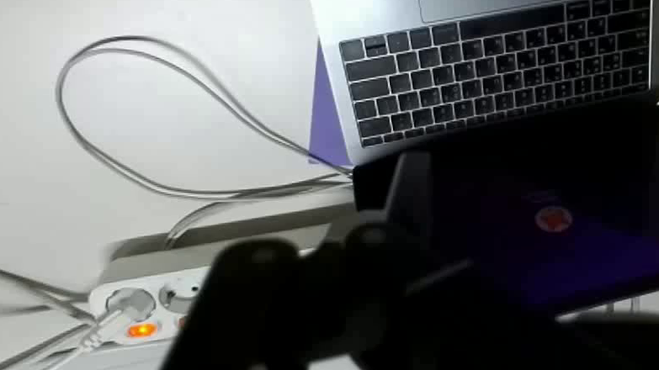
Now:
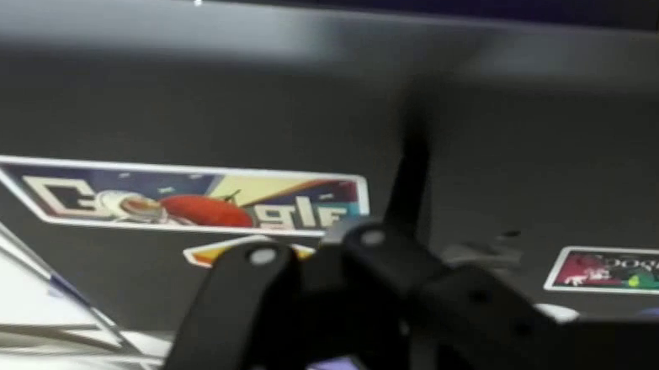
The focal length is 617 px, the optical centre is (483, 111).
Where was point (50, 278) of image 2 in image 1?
[308, 154]
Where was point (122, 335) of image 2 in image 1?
[348, 175]
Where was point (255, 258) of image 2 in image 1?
on the gripper
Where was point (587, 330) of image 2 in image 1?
on the gripper
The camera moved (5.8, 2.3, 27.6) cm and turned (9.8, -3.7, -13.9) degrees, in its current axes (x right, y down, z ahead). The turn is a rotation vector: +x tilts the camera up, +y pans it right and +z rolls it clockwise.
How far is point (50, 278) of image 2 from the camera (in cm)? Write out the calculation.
Same point in image 1: (308, 154)
Lens distortion: small
Without the rotation = (308, 154) rotated by (-9.8, 3.7, 13.9) degrees = (329, 220)
Shift in x = 329 − 50 = 279 px
Pixels from centre = 329 − 483 = -154 px
Depth = (focal length × move right − pixels from centre × move ahead) / shift = (617 × 5.8 − (-154) × 27.6) / 279 = (3578.6 − (-4250.4)) / 279 = 7829 / 279 = 28.1 cm
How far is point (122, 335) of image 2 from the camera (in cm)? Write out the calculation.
Same point in image 1: (348, 175)
Lens distortion: small
Without the rotation = (348, 175) rotated by (-9.8, 3.7, 13.9) degrees = (361, 251)
Shift in x = 361 − 122 = 239 px
Pixels from centre = 361 − 483 = -122 px
Depth = (focal length × move right − pixels from centre × move ahead) / shift = (617 × 5.8 − (-122) × 27.6) / 239 = (3578.6 − (-3367.2)) / 239 = 6945.8 / 239 = 29.1 cm
